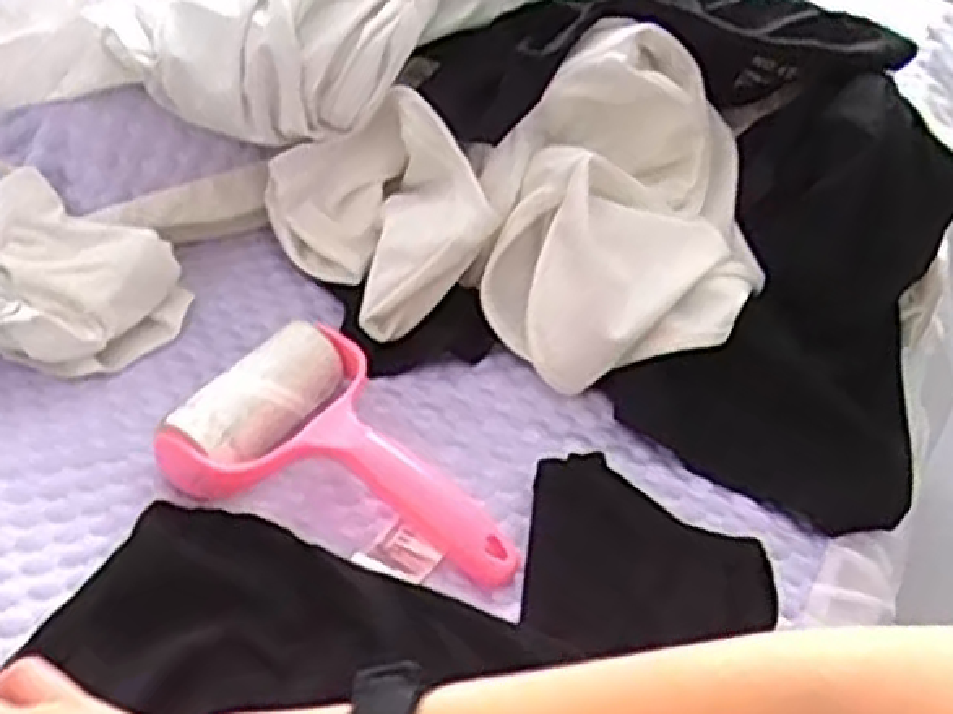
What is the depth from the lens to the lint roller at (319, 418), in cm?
59.1
